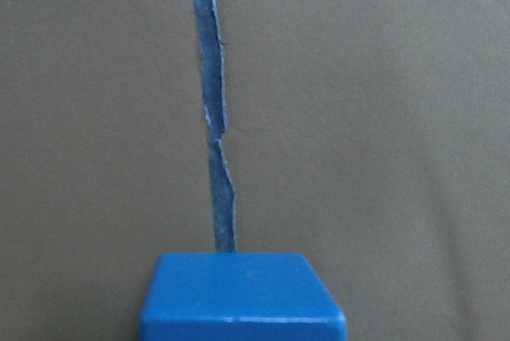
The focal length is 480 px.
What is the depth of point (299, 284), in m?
0.127
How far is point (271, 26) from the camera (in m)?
0.173
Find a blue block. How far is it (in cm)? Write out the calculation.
Location: (215, 306)
Opposite edges: (145, 305), (336, 305)
Size in the image = 336 − 145 = 191 px
Physical size ≈ 4.6 cm
Depth = focal length × physical size / size in the image = 480 × 4.6 / 191 = 11.6 cm
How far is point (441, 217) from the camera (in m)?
0.169
